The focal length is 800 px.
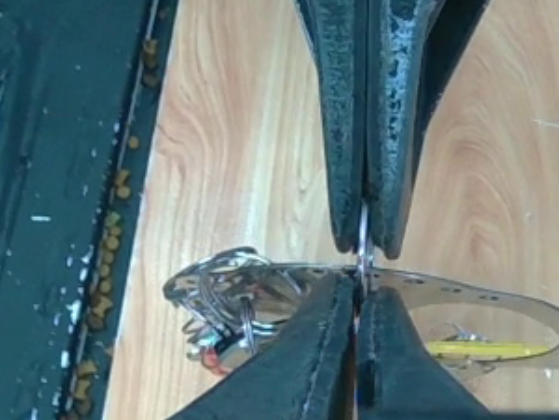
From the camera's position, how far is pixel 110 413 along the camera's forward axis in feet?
1.279

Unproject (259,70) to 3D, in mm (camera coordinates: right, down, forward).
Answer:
(-9, -76, 439)

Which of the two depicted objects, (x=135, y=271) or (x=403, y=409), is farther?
(x=135, y=271)

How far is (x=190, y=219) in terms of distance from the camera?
0.416 meters

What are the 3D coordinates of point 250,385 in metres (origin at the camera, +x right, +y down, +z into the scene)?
(-0.003, 0.021, 0.097)

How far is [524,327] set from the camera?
0.387m

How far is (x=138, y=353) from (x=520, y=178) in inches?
8.40

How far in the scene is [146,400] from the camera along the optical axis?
39.1 cm

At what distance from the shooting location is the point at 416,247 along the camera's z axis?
15.95 inches

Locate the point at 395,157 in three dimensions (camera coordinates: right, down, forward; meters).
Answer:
(0.020, -0.009, 0.132)

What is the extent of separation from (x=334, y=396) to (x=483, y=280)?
1.047ft

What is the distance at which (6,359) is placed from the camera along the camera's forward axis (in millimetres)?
399

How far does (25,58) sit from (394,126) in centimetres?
35.3

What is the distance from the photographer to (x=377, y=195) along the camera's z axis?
135 mm

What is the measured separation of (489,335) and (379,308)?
0.277 m

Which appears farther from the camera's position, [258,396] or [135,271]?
[135,271]

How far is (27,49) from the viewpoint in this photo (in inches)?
17.48

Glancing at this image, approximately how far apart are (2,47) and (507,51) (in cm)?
27.2

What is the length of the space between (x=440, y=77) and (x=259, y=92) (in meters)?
0.280

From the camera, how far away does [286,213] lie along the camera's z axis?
414 mm
